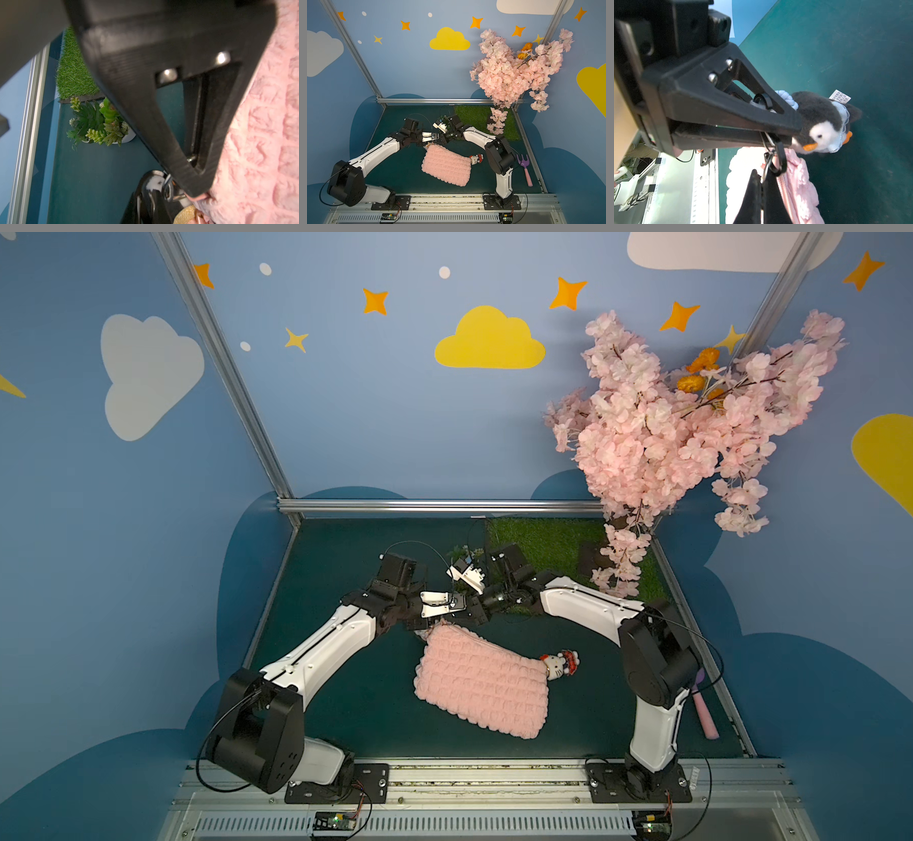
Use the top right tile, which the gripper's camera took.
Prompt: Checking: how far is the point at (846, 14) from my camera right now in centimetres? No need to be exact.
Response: ~25 centimeters

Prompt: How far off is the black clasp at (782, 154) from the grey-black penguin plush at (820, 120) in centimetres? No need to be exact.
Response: ~6 centimeters

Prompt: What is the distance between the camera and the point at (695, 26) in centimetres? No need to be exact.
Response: ~6 centimeters

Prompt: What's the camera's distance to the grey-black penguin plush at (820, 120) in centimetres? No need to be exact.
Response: ~11 centimeters

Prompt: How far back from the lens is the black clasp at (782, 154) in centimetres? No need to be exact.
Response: ~7 centimeters

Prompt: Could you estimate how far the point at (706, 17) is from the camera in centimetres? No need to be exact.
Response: ~6 centimeters

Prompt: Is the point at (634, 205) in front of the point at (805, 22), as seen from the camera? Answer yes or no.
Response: No

